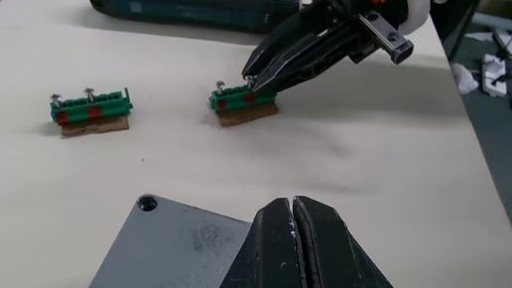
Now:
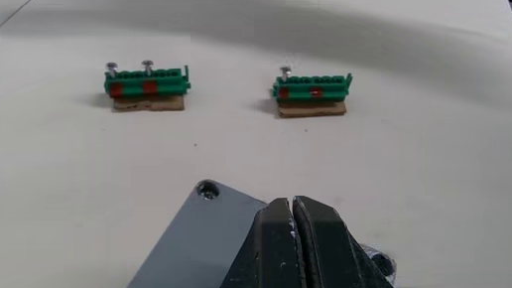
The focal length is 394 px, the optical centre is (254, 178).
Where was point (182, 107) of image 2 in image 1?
[127, 127]
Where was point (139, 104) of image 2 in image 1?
[86, 129]
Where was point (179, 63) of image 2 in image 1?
[118, 86]
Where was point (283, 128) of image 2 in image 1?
[223, 138]
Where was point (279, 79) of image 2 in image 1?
[215, 93]
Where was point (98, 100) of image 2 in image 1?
[46, 129]
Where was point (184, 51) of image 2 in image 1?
[123, 75]
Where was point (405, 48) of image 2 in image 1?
hidden
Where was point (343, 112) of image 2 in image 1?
[277, 116]
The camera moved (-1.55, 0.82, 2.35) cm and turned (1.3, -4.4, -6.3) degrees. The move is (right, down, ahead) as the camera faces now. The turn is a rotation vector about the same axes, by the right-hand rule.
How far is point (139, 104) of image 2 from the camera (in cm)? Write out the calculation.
Match in image 1: (86, 129)
Lens distortion: small
With the camera's turn undone = (86, 129) rotated by (-1.3, 4.4, 6.3) degrees = (127, 123)
Parallax in y = 123 - 104 = 19 px
Pixels from centre = 123 - 178 = -55 px
Depth = (focal length · move down - pixels from centre · move ahead) / parallax = (394 · 0.82 - (-55) · 2.35) / 19 = (323.08 - (-129.25)) / 19 = 452.33 / 19 = 23.8 cm
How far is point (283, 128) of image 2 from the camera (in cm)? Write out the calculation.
Match in image 1: (223, 138)
Lens distortion: small
With the camera's turn undone = (223, 138) rotated by (-1.3, 4.4, 6.3) degrees = (257, 146)
Parallax in x = 257 - 283 = -26 px
Pixels from centre = 257 - 254 = 3 px
Depth = (focal length · move right - pixels from centre · move ahead) / parallax = (394 · (-1.55) - 3 · 2.35) / (-26) = (-610.7 - 7.05) / (-26) = -617.75 / (-26) = 23.8 cm
